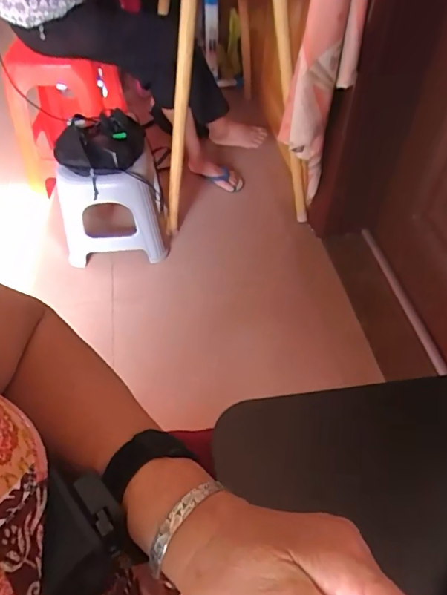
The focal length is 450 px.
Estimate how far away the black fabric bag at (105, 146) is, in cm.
124.8
